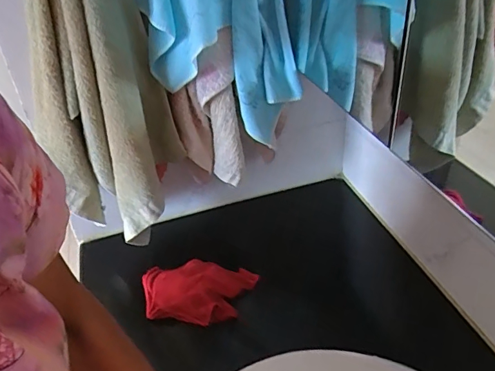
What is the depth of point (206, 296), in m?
0.650
